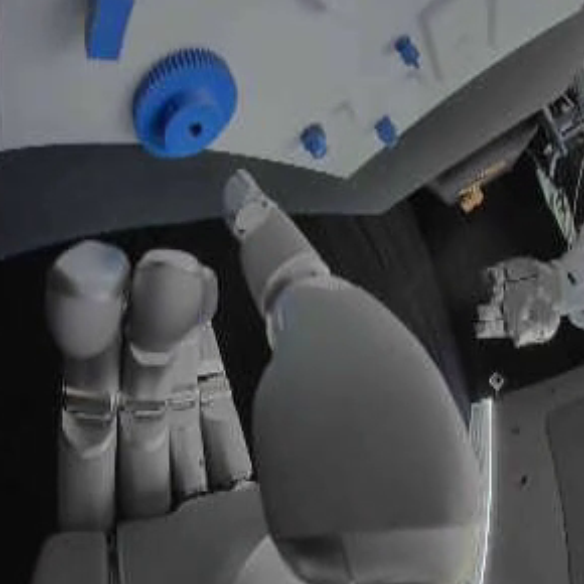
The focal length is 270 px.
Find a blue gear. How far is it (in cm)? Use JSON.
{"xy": [190, 97], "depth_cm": 11.6}
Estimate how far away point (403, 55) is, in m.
0.143
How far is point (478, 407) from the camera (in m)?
2.211
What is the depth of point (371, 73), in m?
0.170
